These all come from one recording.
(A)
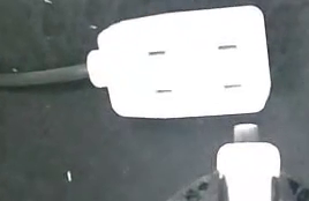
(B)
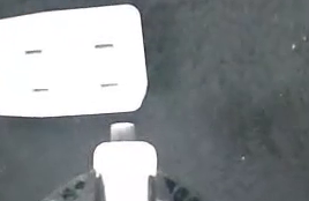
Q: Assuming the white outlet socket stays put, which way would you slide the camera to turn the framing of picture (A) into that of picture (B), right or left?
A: right
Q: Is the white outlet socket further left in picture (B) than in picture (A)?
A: yes
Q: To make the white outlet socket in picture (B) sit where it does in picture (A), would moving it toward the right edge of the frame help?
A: yes
